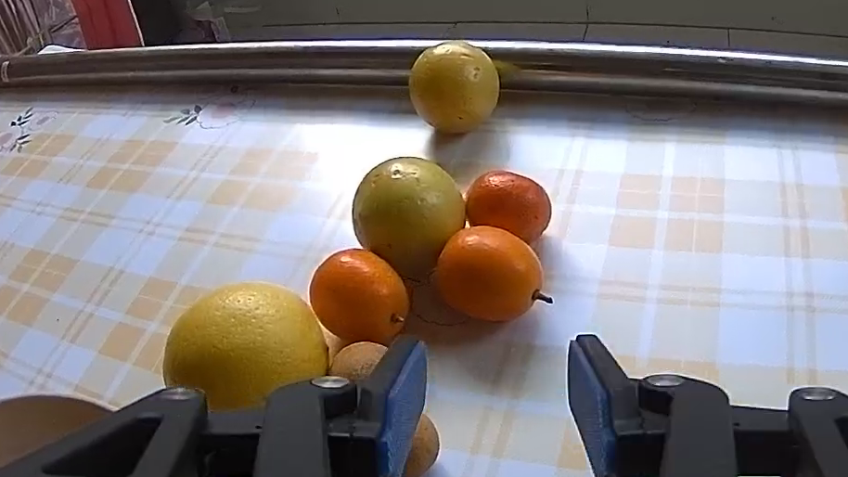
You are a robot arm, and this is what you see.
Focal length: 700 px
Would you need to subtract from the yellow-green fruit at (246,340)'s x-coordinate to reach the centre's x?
No.
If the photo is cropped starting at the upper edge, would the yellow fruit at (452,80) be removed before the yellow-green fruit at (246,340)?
Yes.
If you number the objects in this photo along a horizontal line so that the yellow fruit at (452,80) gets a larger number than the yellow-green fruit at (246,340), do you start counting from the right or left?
Left.
